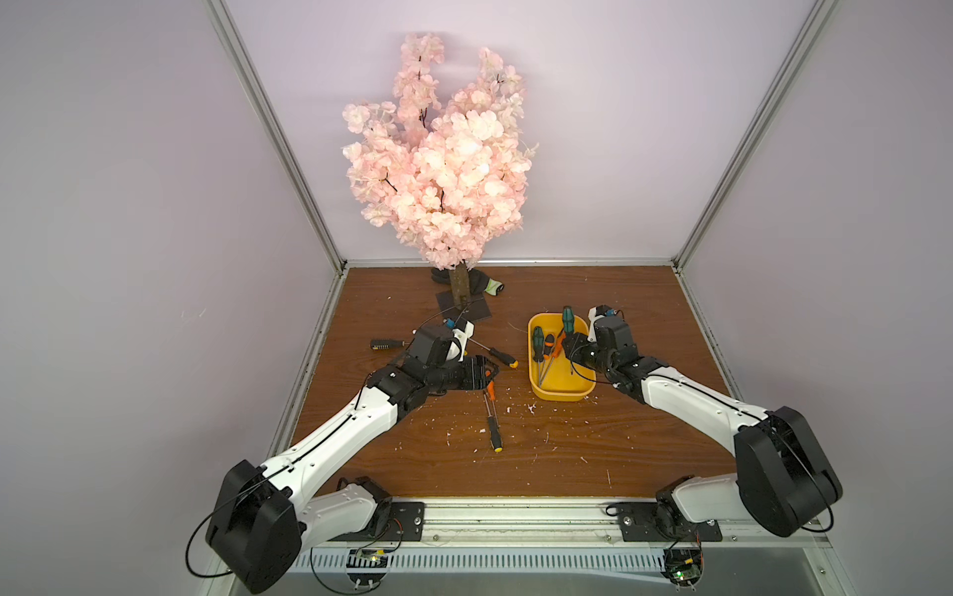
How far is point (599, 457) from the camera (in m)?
0.835
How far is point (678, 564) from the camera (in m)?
0.710
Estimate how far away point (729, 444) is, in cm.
47.3
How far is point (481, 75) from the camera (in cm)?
66.3
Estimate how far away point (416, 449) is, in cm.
84.8
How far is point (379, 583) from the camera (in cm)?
68.2
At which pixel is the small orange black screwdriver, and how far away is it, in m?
(548, 343), 1.002 m
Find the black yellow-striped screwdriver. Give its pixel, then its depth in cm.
(497, 443), 83.2 cm
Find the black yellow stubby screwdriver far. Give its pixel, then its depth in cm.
(376, 345), 100.4 cm
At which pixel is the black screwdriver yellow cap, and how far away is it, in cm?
(514, 363), 96.6 cm
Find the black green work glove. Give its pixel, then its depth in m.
(480, 283), 1.153 m
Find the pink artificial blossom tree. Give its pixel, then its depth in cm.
(448, 178), 62.6 cm
